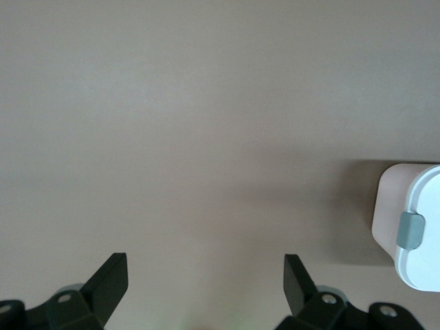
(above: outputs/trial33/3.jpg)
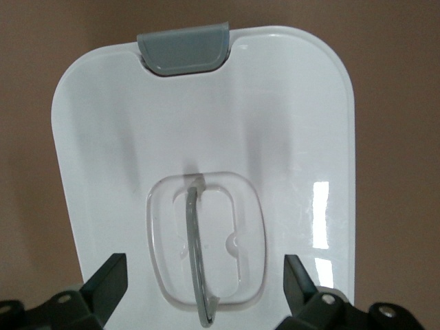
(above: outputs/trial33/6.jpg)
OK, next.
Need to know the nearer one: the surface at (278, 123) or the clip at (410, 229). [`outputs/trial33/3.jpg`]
The clip at (410, 229) is nearer.
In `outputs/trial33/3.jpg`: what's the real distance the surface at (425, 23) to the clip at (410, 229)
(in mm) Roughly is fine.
Around 419 millimeters, point to point.
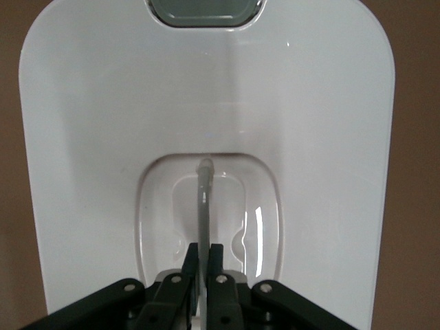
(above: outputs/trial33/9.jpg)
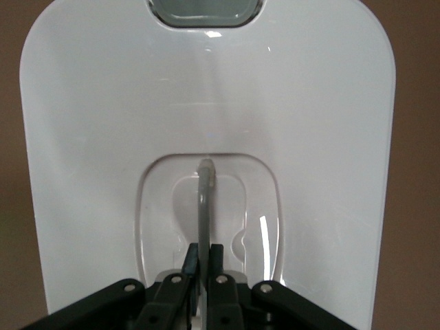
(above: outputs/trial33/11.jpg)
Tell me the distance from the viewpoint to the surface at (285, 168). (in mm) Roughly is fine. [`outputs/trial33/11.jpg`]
Its depth is about 163 millimeters.
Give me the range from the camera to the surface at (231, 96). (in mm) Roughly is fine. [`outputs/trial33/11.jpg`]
About 156 millimeters.
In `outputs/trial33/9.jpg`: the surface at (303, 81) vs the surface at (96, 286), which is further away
Probably the surface at (96, 286).
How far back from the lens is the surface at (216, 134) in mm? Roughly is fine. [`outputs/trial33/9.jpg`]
Roughly 160 millimeters.
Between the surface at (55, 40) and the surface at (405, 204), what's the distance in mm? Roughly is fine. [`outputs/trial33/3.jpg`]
The distance is about 750 millimeters.
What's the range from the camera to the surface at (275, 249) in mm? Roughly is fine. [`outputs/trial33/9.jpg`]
173 millimeters or so.
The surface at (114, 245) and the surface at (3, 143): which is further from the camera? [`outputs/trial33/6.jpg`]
the surface at (3, 143)
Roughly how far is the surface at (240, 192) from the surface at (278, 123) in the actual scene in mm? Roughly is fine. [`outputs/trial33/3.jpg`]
It's about 174 millimeters.
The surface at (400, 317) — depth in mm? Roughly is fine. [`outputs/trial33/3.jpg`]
I'd estimate 91 millimeters.
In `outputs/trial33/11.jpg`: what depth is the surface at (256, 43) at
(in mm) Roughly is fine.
Maybe 149 millimeters.
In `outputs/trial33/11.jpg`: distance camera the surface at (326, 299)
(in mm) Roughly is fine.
Around 180 millimeters.
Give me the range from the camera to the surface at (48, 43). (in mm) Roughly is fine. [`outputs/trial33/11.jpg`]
Close to 154 millimeters.
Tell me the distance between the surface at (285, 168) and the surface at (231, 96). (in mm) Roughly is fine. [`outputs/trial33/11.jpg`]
~54 millimeters
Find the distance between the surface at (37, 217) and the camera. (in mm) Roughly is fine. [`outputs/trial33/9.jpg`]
I'd estimate 174 millimeters.
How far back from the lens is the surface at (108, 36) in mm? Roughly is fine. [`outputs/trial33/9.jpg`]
I'd say 150 millimeters.
